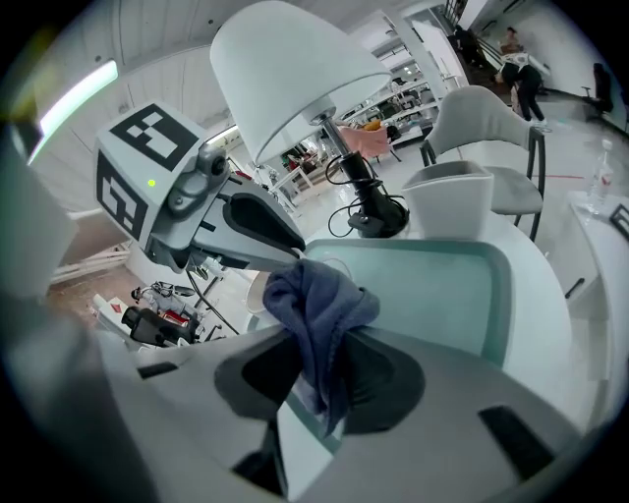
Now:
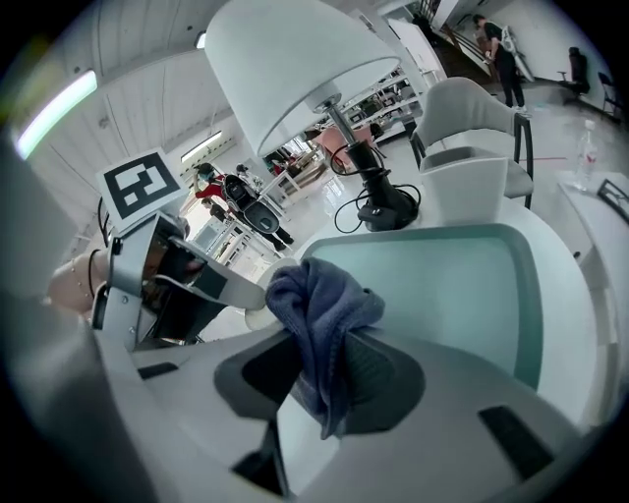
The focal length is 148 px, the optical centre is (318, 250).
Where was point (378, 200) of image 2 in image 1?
[369, 209]
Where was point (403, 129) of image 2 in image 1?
[420, 133]
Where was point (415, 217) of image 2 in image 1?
[402, 228]
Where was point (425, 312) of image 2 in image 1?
[389, 319]
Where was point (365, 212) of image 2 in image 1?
[354, 220]
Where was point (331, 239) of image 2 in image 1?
[325, 240]
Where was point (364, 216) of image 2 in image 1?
[353, 223]
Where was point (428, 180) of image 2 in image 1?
[410, 195]
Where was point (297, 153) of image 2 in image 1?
[313, 150]
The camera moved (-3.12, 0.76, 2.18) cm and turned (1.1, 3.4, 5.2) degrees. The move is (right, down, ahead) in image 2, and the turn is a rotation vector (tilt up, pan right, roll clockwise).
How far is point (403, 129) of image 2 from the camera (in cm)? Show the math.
Same point in image 1: (420, 133)
Lens distortion: too large to triangulate
Depth by eye ≈ 202.9 cm
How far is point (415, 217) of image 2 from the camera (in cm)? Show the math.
Same point in image 1: (402, 228)
Lens distortion: too large to triangulate
Depth by eye ≈ 20.1 cm
